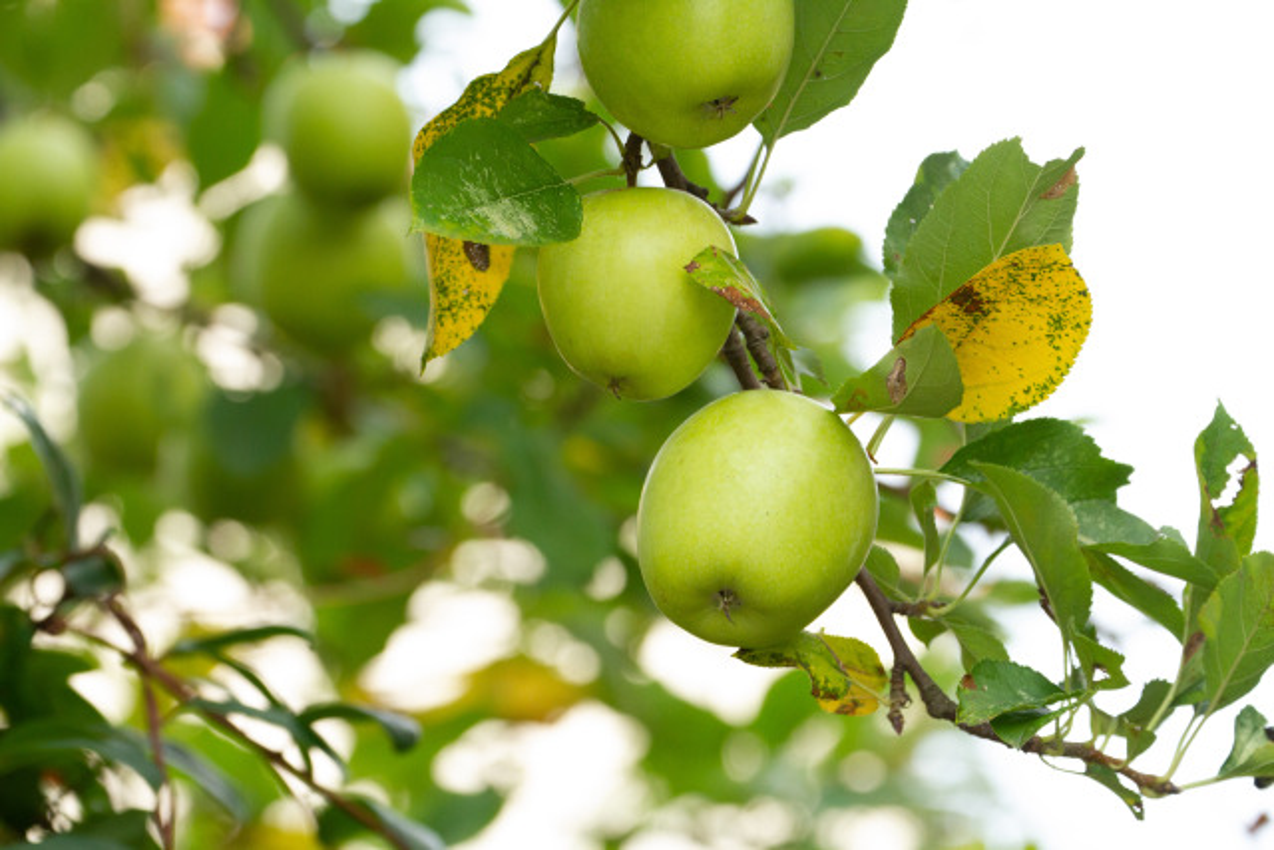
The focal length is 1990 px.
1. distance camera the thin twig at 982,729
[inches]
22.0 inches
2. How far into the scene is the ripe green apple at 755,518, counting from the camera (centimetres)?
54.4 centimetres
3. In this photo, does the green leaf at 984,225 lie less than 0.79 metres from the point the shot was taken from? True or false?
true
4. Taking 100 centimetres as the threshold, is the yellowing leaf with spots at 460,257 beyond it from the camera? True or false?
false
